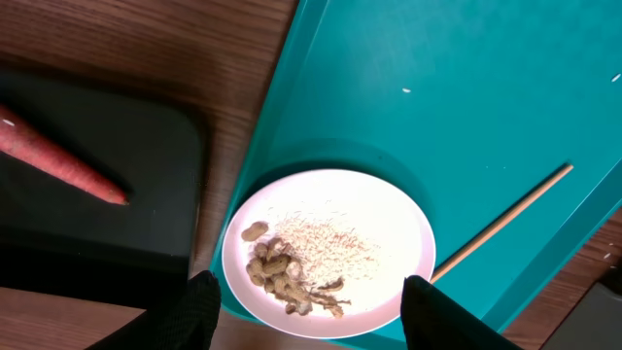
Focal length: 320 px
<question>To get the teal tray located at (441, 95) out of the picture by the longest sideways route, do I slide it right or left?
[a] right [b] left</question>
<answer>[b] left</answer>
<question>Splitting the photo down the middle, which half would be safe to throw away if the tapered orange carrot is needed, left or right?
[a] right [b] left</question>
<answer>[a] right</answer>
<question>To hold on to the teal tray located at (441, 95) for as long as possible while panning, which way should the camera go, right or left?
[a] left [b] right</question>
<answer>[b] right</answer>
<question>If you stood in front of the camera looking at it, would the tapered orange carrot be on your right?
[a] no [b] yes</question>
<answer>[b] yes</answer>
